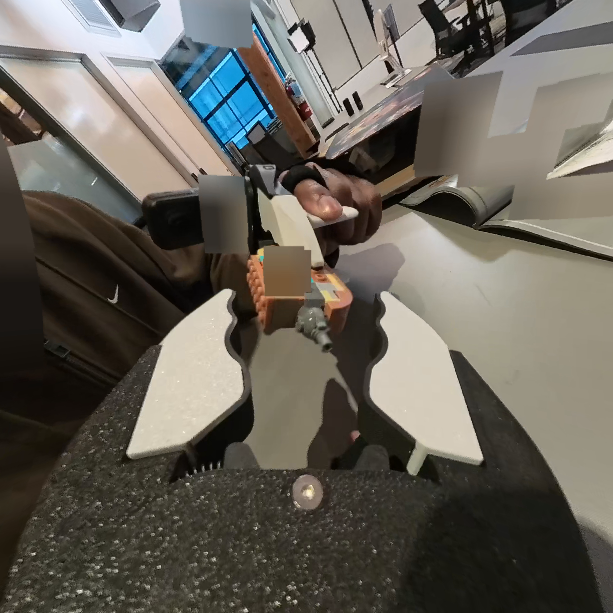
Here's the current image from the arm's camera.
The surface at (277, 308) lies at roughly 11.4 centimeters from the camera.
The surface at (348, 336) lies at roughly 25.5 centimeters from the camera.
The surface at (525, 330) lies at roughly 16.5 centimeters from the camera.
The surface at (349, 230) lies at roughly 21.4 centimeters from the camera.
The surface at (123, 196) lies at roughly 255.3 centimeters from the camera.
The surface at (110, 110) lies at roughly 255.8 centimeters from the camera.
